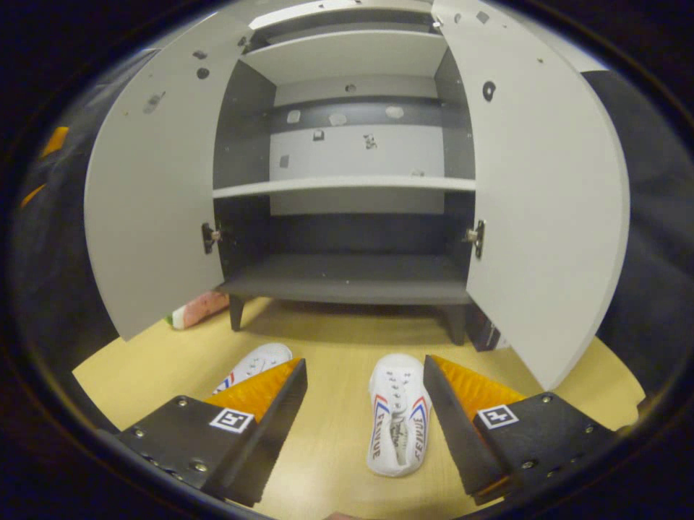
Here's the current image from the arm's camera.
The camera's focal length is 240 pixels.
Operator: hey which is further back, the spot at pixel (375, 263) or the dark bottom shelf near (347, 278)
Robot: The spot at pixel (375, 263).
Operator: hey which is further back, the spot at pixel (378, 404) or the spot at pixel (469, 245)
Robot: The spot at pixel (469, 245).
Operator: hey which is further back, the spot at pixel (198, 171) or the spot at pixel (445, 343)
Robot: The spot at pixel (445, 343).
